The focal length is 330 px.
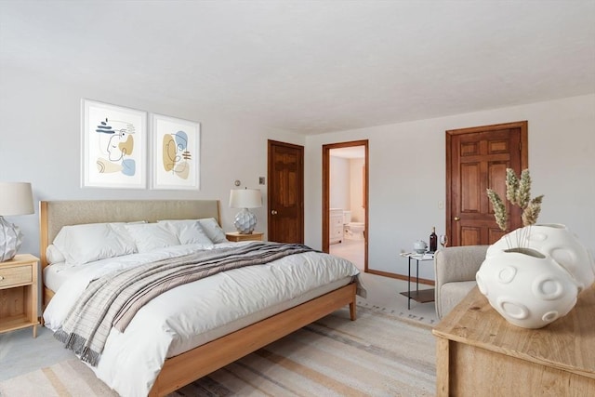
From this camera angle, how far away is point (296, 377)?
2.20 metres

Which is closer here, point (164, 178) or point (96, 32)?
point (96, 32)

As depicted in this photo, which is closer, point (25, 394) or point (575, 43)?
point (25, 394)

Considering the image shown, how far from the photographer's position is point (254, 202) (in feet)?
14.8

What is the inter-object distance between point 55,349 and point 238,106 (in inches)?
120

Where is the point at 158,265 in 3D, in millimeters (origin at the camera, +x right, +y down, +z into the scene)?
(-999, 481, 2344)

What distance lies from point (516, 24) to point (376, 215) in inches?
135

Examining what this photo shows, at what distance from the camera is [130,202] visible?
3.69 meters

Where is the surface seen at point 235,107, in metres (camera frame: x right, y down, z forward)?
(-0.79, -1.17, 4.18)

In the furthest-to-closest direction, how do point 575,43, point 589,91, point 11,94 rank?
point 589,91
point 11,94
point 575,43

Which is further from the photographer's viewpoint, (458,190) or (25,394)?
(458,190)

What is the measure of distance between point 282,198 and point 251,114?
164cm

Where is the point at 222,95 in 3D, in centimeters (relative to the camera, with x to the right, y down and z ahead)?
(-85, -117, 369)

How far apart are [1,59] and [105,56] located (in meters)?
0.90

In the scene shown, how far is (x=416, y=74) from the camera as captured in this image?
3023 mm

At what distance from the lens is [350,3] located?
193 cm

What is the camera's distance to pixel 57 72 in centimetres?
300

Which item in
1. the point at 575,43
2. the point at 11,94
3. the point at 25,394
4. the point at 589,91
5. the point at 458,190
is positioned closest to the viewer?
the point at 25,394

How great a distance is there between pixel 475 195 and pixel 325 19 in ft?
11.2

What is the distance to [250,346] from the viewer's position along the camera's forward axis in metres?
2.15

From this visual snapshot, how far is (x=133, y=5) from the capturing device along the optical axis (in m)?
1.94

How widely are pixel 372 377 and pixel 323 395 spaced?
40 cm

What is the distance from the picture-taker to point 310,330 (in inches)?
117
